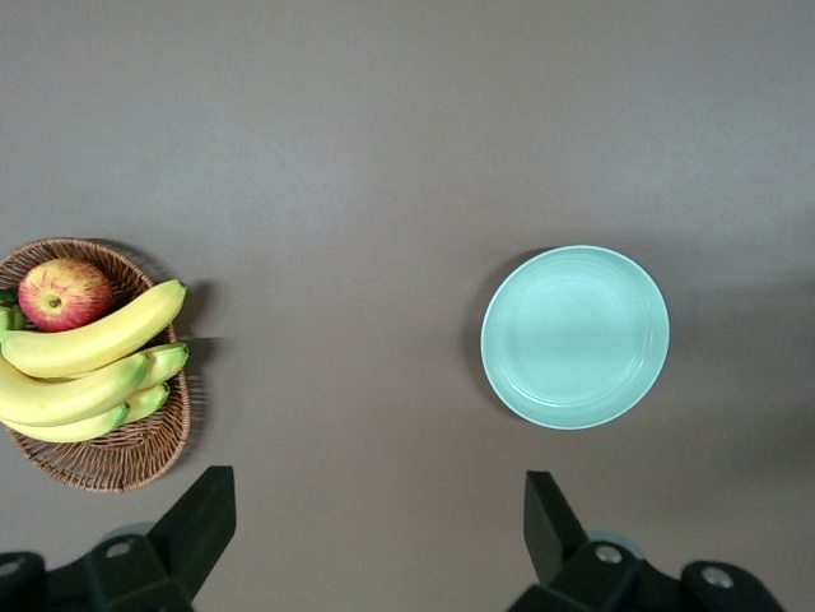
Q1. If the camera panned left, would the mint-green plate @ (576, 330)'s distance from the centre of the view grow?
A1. yes

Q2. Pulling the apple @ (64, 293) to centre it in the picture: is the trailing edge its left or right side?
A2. left

